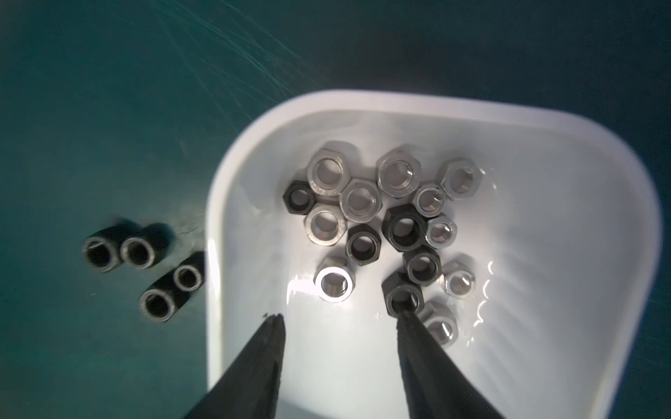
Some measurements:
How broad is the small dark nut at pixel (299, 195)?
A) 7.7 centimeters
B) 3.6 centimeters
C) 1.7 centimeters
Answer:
C
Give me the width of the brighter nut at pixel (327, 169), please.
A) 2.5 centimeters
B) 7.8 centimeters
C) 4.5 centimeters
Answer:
A
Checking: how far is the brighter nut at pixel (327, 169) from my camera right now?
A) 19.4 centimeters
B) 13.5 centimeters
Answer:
B
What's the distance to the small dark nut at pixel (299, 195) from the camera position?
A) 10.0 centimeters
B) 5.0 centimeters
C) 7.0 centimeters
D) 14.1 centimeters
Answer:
D
